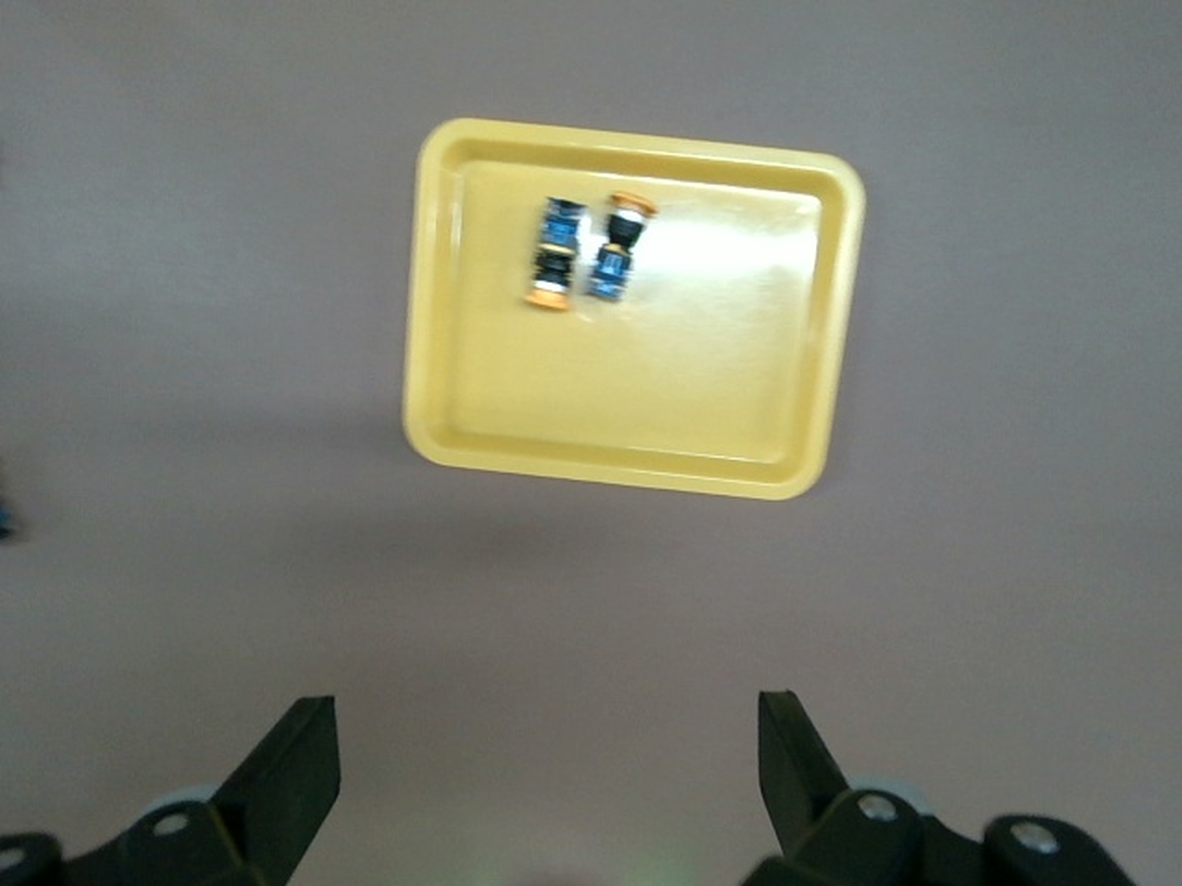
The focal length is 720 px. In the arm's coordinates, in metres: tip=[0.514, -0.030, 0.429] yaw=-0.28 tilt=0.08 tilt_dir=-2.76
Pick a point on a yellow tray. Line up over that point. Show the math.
Yellow tray: at (695, 386)
Spot straight below the gripper: (608, 433)
Error right in the image ≈ 0.071 m
Error up in the image ≈ 0.038 m
Image right, in the arm's axes = (cos(yaw), sin(yaw)) = (cos(-0.28), sin(-0.28)) = (0.961, -0.276)
Image up, in the arm's axes = (-sin(yaw), cos(yaw)) = (0.276, 0.961)
Move = error right * image right + error up * image up = 0.071 * (0.961, -0.276) + 0.038 * (0.276, 0.961) = (0.079, 0.017) m
Target = tip + move = (0.514, -0.030) + (0.079, 0.017) = (0.593, -0.013) m
Length of the move = sqrt(0.079^2 + 0.017^2) = 0.081 m
Already lined up (within 0.02 m)? 0.081 >= 0.02, so no
